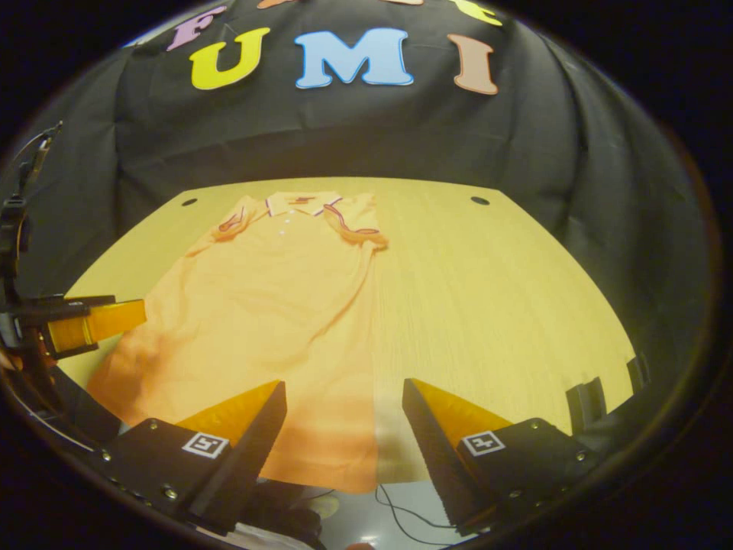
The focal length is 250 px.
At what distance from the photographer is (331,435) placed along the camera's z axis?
0.537 feet

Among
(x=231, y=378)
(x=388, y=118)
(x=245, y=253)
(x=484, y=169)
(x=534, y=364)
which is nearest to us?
(x=231, y=378)

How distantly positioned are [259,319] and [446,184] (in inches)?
27.22

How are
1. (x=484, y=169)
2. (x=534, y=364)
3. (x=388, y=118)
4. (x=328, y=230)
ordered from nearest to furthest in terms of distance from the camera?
(x=534, y=364) → (x=328, y=230) → (x=388, y=118) → (x=484, y=169)

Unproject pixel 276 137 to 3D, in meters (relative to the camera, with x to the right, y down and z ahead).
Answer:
(-0.268, -0.494, 0.612)

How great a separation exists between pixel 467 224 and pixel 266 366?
46.3cm

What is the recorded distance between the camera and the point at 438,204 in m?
0.552

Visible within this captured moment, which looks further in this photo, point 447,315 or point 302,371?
point 447,315

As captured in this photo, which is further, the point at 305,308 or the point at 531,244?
the point at 531,244

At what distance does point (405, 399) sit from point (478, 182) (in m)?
0.795

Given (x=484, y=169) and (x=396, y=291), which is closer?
(x=396, y=291)

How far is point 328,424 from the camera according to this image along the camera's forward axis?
0.565ft

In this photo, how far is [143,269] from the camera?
0.315 metres

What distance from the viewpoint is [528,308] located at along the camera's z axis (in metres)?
0.287

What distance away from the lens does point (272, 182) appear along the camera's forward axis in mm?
672

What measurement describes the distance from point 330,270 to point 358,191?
36.0 cm

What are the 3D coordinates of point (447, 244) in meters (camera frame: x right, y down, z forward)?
(0.143, -0.061, 0.406)

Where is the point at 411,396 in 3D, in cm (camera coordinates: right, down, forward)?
(2.9, 8.3, 12.9)

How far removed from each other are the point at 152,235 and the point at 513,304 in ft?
2.493

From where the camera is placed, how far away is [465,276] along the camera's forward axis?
0.338 meters

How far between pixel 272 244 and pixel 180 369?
0.266 meters

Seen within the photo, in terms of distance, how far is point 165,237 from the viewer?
40.8 centimetres

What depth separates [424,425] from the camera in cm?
9.8
